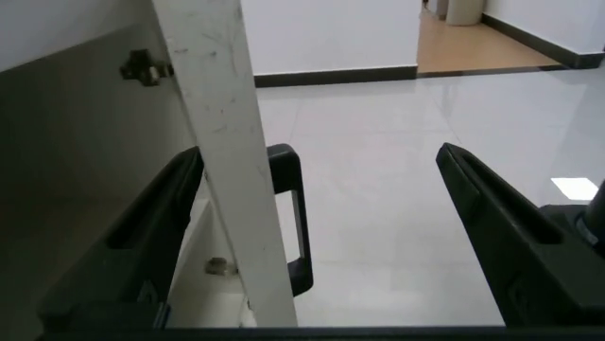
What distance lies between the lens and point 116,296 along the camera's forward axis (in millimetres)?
65

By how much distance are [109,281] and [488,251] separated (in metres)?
0.104

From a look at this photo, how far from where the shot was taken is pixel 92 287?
0.066m

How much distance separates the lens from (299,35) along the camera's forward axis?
170.7 centimetres

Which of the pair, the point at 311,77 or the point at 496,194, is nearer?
the point at 496,194

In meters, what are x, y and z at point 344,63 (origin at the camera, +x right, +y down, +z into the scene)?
(0.255, -0.653, 1.809)

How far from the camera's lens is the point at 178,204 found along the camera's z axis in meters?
0.098

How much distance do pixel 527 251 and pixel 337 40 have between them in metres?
1.859

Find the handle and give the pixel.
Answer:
(293, 218)

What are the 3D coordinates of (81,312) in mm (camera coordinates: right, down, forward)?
(-44, 28, 62)

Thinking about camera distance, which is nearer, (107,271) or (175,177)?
(107,271)

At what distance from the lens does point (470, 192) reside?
0.101 meters

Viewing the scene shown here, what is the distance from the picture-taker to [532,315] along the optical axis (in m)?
0.075

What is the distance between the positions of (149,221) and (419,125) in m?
1.396

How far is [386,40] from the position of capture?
1735 millimetres

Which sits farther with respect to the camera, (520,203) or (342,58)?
(342,58)

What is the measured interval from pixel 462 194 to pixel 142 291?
103 mm

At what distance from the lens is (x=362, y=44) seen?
1757 mm
